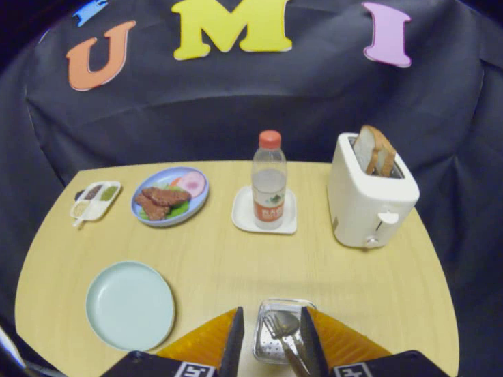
Prompt: How wide is the small bottle, so I know how far to open the claw? Round it.
Response: approximately 5 cm

Prompt: what is distance of the toaster to the camera
Round it.
Response: approximately 31 cm

Prompt: Give the 3D distance separating the pale plate at [243, 204] and the toaster at [373, 199]. Round it.
Response: approximately 30 cm

Prompt: Which sits in front relative to the camera, the small bottle or the pale plate at [243, 204]?
Response: the small bottle

